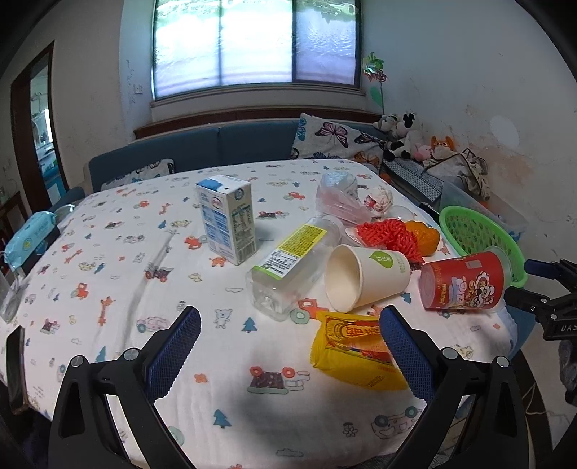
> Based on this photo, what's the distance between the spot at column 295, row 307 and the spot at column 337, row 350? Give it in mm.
about 90 mm
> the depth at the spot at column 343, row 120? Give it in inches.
about 59.9 in
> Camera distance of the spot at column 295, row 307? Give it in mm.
about 244 mm
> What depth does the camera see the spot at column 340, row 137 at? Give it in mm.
about 1217 mm
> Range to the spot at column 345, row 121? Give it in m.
about 1.457 m
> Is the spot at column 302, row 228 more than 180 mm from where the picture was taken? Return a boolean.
true
